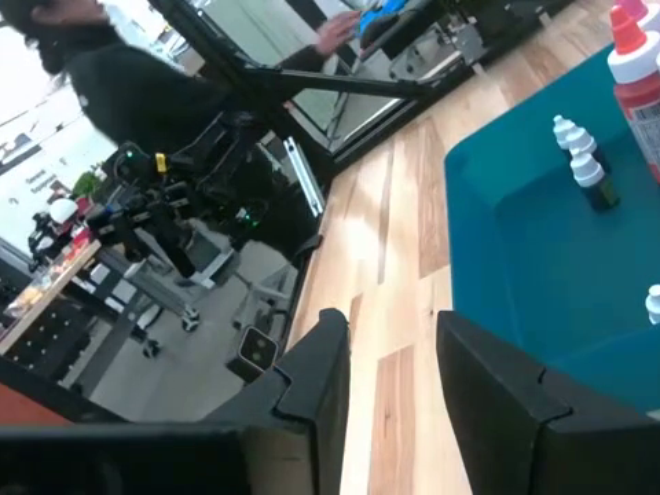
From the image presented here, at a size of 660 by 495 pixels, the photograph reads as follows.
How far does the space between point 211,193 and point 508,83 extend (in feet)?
1.906

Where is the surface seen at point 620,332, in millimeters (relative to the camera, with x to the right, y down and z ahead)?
(167, 49, 246)

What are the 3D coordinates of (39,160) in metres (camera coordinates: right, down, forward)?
(-2.477, -0.743, 3.892)

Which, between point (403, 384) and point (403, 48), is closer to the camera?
point (403, 384)

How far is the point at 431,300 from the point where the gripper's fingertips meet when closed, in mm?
289

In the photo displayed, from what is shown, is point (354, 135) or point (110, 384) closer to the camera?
point (354, 135)

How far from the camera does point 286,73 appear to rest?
0.729m

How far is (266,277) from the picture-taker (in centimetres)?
297.4

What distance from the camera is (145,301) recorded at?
3.919m

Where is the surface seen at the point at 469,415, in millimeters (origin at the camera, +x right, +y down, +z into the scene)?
(26, 32, 83)

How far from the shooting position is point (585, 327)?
0.866 feet

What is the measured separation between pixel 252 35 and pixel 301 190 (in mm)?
4314

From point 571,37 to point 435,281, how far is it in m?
0.377

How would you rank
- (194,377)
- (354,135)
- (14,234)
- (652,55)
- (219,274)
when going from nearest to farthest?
(652,55) < (354,135) < (219,274) < (194,377) < (14,234)

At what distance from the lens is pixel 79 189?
4017 millimetres

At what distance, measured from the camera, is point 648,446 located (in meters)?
0.039

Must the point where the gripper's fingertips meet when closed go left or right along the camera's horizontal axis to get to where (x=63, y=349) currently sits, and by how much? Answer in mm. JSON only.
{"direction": "left", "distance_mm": 1999}

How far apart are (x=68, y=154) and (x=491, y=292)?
181.55 inches

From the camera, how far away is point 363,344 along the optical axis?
16.26 inches

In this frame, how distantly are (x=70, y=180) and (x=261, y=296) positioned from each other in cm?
240.1

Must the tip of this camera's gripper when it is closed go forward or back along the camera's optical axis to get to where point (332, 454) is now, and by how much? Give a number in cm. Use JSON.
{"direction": "back", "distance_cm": 3.2}

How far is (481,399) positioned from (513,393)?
1.3 cm

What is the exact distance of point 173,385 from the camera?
121.26 inches

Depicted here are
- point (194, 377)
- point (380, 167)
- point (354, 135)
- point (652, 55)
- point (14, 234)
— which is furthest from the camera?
point (14, 234)

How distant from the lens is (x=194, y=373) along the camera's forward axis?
296.1 centimetres

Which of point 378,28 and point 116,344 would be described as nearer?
point 378,28

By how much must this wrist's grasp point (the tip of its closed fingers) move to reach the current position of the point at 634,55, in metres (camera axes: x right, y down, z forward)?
(0.155, -0.127, 0.132)
